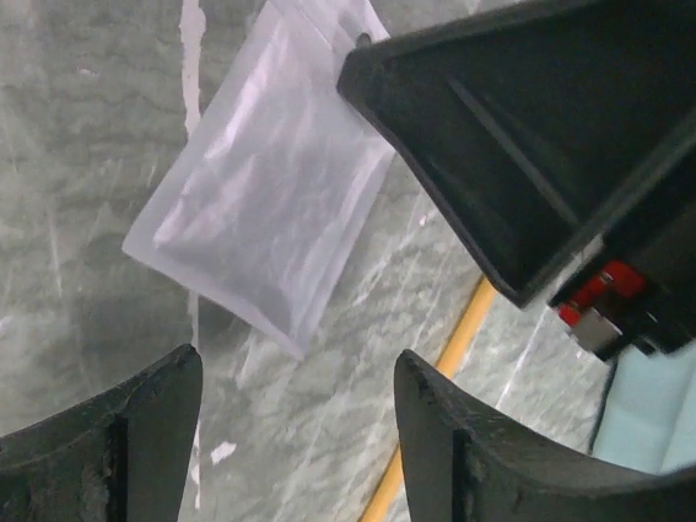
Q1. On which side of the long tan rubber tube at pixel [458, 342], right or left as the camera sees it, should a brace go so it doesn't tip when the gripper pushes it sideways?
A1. right

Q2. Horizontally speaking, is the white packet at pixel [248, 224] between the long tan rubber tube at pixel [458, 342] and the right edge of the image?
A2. no

